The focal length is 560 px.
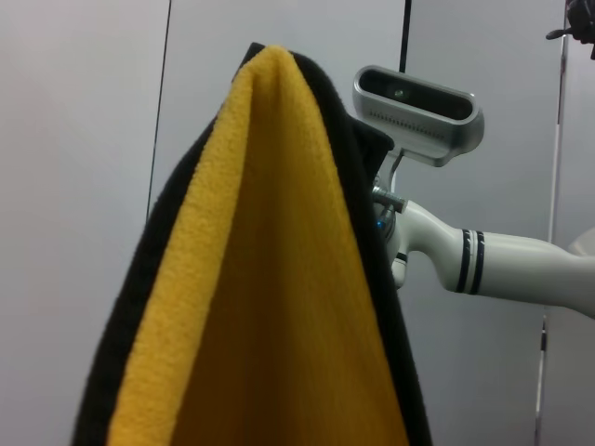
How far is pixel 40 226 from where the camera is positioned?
68.3 cm

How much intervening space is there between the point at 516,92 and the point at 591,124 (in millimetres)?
177

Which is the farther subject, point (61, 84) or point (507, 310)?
point (507, 310)

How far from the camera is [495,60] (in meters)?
1.30

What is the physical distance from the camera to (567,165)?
1161 millimetres

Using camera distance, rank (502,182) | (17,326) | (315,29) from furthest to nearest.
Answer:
1. (502,182)
2. (315,29)
3. (17,326)

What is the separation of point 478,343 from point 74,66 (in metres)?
0.83

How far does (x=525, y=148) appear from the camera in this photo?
3.949 ft

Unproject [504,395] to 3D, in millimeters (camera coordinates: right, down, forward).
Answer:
(395, 316, 1060)

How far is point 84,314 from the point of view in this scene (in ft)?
2.48

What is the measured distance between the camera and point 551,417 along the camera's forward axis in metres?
1.05

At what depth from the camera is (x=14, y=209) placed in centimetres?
64.5

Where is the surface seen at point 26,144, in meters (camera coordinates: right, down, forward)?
(-0.304, -0.093, 0.658)

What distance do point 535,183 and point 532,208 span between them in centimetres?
5.4

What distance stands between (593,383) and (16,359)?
37.65 inches

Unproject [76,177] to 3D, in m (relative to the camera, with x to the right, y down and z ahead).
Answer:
(-0.277, -0.063, 0.738)

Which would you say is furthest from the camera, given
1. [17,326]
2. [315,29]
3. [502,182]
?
[502,182]

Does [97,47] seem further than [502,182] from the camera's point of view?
No

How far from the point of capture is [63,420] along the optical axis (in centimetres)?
72.4

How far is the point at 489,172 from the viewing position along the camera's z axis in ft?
3.96

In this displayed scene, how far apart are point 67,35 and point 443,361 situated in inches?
32.64

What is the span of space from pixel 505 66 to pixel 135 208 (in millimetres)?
900
